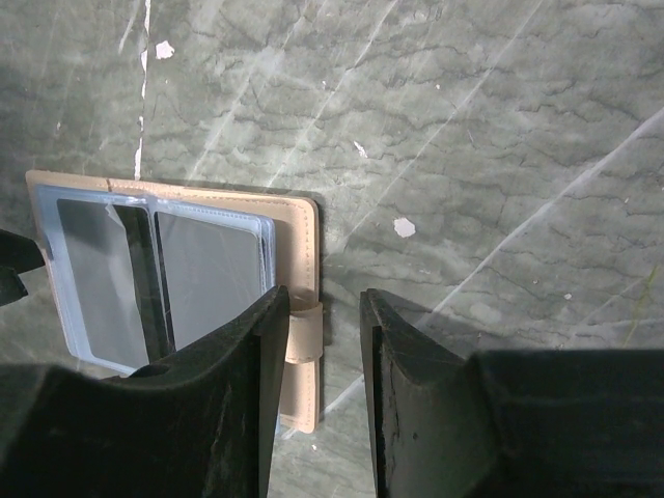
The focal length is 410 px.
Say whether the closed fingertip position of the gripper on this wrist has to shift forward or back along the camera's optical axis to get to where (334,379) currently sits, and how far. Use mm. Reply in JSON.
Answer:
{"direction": "forward", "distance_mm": 21}

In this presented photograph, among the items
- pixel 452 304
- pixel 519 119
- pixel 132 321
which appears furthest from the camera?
pixel 132 321

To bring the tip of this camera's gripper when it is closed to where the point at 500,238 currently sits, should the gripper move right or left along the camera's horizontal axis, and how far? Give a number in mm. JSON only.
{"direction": "right", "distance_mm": 54}

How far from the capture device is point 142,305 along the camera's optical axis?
18.7 cm

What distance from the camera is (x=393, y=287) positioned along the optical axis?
148 millimetres

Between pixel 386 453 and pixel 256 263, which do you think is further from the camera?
pixel 256 263

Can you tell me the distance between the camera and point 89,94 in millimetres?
174

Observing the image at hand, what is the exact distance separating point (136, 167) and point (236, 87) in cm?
6.3

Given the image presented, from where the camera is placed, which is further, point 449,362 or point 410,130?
point 410,130

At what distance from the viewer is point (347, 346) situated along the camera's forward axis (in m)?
0.163

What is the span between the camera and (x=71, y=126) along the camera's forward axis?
0.601 ft

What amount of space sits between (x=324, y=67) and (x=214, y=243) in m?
0.078

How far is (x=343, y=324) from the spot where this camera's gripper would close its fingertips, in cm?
1.8

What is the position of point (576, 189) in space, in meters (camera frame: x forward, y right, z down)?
(0.117, 0.068, -0.016)

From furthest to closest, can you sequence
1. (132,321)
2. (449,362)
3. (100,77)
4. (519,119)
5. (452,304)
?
1. (132,321)
2. (100,77)
3. (452,304)
4. (519,119)
5. (449,362)

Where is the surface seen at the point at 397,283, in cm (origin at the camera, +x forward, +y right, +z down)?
(14.6, 2.1, 1.3)

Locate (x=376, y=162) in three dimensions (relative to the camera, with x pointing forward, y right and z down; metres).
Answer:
(0.136, 0.012, -0.028)

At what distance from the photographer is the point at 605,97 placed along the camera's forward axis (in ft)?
0.353

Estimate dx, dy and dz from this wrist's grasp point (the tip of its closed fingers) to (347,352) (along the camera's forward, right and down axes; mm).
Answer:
(15, 6, 26)

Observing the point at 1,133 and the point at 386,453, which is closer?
the point at 386,453

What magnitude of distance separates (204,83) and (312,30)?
0.047 metres

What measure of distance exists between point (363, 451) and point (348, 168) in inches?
4.81

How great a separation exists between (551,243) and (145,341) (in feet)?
0.585

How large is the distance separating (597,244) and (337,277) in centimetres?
8.5

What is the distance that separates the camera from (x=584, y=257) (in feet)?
0.397

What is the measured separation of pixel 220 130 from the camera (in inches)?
6.09

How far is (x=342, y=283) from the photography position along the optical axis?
155 millimetres
